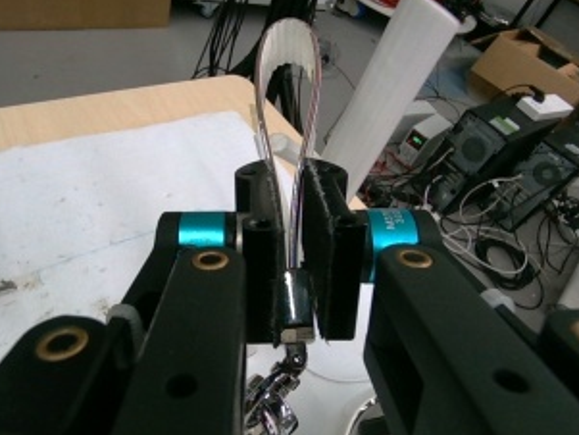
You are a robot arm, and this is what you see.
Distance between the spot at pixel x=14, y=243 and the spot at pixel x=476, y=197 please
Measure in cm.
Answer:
approximately 150.0 centimeters
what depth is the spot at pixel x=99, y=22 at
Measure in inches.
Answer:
approximately 64.2 inches
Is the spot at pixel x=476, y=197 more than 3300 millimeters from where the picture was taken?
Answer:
no
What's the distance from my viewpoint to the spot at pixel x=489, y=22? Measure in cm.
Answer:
approximately 260.1 centimeters
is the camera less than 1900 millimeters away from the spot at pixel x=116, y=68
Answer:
yes
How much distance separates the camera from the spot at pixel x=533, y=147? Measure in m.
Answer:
approximately 1.442 meters
